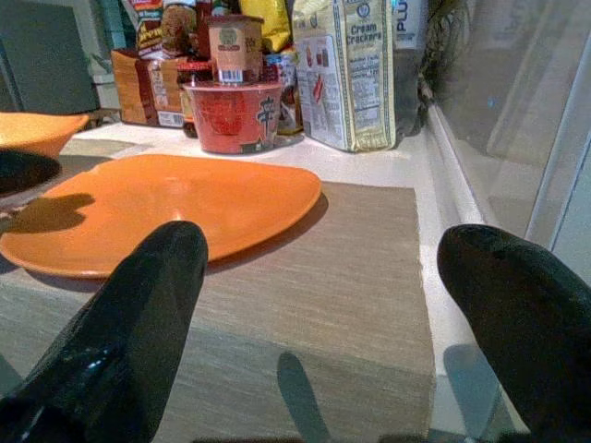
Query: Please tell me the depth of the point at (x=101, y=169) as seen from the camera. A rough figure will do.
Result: 37 centimeters.
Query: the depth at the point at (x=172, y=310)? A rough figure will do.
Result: 8 centimeters.
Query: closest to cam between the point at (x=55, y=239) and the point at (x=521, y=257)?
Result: The point at (x=521, y=257).
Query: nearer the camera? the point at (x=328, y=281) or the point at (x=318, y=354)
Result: The point at (x=318, y=354).
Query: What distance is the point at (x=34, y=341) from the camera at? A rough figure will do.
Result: 23 centimeters.
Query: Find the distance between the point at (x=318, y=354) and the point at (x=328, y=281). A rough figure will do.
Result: 5 centimeters.
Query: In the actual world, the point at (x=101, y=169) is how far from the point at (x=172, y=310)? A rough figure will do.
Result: 35 centimeters.
